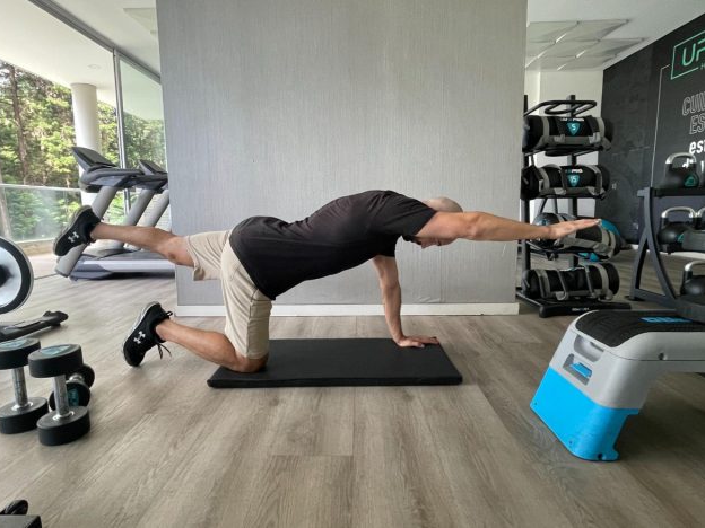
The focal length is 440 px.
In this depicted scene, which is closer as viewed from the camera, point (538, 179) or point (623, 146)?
point (538, 179)

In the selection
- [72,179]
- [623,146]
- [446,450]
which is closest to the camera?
[446,450]

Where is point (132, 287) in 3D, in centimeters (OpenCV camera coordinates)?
(-218, 23, 431)

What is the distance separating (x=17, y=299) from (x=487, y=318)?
2868 mm

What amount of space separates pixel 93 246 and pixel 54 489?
5.80 metres

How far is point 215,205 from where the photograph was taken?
3.06 m

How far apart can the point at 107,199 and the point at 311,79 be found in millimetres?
2342

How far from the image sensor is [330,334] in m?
2.68

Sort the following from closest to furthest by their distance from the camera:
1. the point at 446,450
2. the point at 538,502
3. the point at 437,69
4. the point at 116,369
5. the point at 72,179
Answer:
1. the point at 538,502
2. the point at 446,450
3. the point at 116,369
4. the point at 437,69
5. the point at 72,179

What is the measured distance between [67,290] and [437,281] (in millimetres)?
3507

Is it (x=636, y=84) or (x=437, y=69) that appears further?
(x=636, y=84)

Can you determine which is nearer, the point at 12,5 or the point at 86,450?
the point at 86,450

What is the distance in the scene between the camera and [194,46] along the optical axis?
291 centimetres

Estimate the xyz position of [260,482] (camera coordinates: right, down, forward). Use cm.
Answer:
(-26, 62, 124)

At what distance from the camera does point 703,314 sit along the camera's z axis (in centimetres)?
155

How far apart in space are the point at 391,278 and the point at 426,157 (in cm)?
123

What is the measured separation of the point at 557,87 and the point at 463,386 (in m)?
7.65

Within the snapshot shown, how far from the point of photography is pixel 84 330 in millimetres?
2814

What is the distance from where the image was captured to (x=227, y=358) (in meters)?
1.90

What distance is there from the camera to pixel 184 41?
290 cm

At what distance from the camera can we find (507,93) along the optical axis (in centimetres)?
296

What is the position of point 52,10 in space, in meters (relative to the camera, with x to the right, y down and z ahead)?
(-3.24, -2.74, 4.69)

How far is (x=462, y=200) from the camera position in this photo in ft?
9.96
